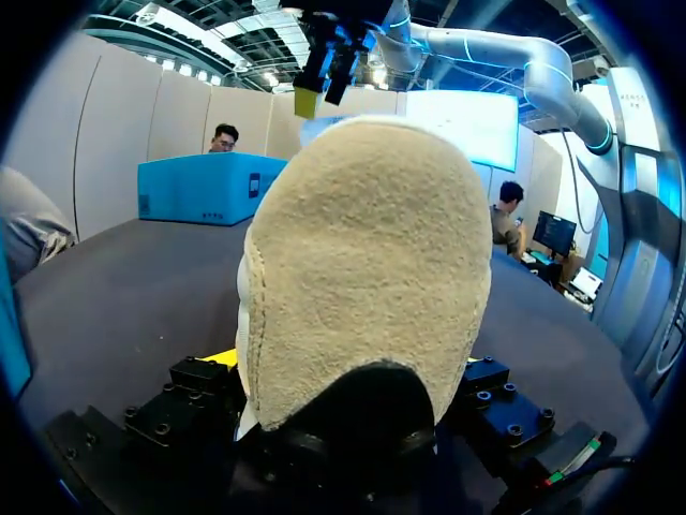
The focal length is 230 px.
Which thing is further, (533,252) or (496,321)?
(533,252)

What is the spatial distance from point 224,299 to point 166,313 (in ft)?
0.182

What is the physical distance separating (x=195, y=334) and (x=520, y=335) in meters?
0.289

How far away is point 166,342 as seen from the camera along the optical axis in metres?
0.116

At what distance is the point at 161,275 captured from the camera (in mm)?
193

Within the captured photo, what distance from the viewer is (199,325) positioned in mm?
142

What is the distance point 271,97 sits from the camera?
7.013ft

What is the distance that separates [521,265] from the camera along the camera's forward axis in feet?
1.323

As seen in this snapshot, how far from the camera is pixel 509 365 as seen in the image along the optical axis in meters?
0.131

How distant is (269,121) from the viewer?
227.7cm

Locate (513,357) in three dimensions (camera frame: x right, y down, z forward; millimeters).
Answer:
(148, 81, 139)

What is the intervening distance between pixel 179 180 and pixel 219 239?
19.5 centimetres

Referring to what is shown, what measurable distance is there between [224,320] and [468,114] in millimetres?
2076

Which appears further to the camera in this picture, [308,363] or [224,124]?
[224,124]

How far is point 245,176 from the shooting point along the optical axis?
0.411 m

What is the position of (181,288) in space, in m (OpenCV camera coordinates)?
(-0.155, 0.024, 0.181)

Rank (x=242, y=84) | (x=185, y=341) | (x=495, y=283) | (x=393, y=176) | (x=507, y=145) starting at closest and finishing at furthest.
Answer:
(x=393, y=176) → (x=185, y=341) → (x=495, y=283) → (x=507, y=145) → (x=242, y=84)

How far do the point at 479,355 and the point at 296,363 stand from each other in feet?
0.528

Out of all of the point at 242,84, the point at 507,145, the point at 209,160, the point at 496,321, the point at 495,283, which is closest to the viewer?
the point at 496,321

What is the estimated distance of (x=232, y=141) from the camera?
1.415m

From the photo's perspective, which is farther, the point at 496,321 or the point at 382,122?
the point at 496,321

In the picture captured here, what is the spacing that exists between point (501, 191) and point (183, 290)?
2.087 metres

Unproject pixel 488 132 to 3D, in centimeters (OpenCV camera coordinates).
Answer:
(115.7, -102.3, 127.9)
